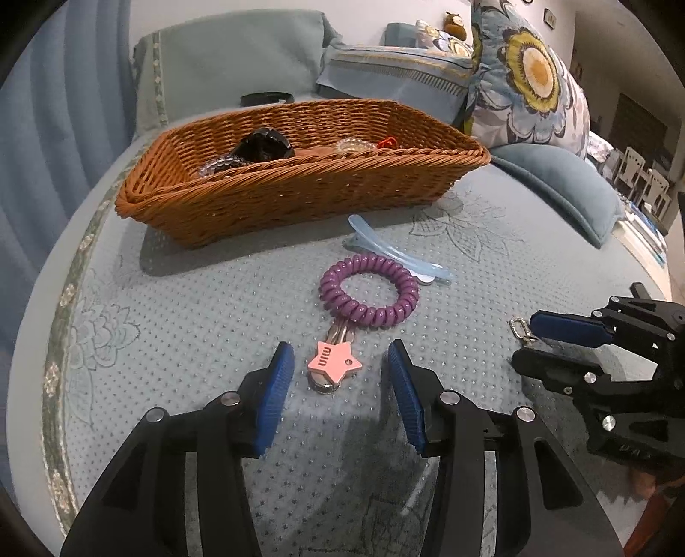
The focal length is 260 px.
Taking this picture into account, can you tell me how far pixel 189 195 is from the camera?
11.7 centimetres

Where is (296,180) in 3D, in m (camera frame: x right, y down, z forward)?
(-0.026, -0.060, 0.144)

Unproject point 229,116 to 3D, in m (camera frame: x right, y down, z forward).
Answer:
(-0.125, -0.184, 0.229)

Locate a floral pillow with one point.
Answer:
(526,86)

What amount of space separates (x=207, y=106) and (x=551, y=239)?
3.527 feet

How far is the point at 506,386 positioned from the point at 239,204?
186 mm

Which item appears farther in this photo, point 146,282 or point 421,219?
point 421,219

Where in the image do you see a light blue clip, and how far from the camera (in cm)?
[397,256], 16.7 cm

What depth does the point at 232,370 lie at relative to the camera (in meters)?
0.116

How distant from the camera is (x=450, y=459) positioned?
0.052 meters

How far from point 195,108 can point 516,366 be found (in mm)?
1112

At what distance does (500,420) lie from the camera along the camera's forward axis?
67 mm

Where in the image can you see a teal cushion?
(564, 188)

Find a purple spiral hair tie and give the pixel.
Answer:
(369, 290)

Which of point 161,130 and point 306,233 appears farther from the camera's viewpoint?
point 161,130

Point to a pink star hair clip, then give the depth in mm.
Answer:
(333,363), 115 mm

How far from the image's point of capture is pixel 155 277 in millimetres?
154

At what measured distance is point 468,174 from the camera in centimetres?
30.0

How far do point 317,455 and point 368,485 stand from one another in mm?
25

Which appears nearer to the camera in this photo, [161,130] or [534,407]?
[534,407]

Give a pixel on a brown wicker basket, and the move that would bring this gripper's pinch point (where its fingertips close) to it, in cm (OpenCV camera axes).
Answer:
(299, 188), offset (-2.6, -9.3, 2.4)

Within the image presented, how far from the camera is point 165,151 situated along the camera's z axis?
0.629 feet

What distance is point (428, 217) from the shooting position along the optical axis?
21.1cm
